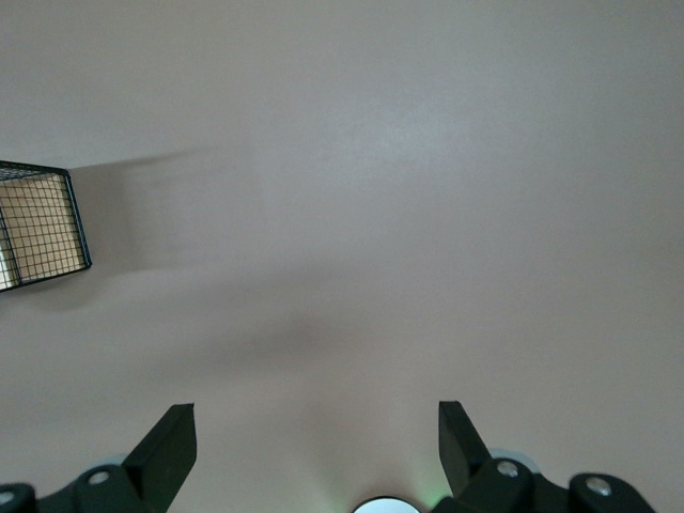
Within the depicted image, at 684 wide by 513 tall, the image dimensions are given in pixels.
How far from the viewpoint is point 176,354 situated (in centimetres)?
68.5

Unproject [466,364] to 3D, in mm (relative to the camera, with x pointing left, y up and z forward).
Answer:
(-201, -176, 681)

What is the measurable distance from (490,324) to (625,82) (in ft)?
1.363

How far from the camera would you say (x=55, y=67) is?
0.616 m

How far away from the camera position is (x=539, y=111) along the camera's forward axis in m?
0.617

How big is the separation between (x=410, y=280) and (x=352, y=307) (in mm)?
103

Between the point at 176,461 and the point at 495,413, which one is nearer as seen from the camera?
the point at 176,461

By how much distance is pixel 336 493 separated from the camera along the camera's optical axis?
0.722 meters

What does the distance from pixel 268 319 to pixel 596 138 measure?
581 millimetres

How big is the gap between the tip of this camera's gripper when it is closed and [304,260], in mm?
500

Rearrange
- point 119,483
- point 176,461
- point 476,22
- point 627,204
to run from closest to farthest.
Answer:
point 119,483 → point 176,461 → point 476,22 → point 627,204

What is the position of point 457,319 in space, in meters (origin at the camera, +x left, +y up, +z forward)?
(-0.183, -0.099, 0.669)

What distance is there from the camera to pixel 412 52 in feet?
1.989

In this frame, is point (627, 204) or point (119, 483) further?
point (627, 204)

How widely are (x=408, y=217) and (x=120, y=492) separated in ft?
1.906

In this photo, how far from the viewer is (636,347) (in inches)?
26.53

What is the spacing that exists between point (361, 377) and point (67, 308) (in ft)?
1.634

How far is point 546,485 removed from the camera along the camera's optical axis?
4.12 inches

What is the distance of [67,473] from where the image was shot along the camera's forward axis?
0.722 meters

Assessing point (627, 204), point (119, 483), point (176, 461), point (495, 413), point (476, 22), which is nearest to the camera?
point (119, 483)

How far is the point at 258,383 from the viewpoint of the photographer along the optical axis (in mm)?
692

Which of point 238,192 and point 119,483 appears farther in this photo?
point 238,192

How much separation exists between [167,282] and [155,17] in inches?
15.71

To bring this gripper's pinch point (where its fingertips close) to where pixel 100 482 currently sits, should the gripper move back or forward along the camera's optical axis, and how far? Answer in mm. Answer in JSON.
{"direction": "back", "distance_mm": 63}

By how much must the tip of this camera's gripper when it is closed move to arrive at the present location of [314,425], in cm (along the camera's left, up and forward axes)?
(4.0, -22.6, 53.9)

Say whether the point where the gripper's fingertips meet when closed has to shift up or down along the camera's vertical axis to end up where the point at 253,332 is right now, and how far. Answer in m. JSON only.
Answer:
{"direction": "down", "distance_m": 0.063}

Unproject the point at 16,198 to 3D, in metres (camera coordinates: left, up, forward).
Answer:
(0.459, 0.084, 0.573)
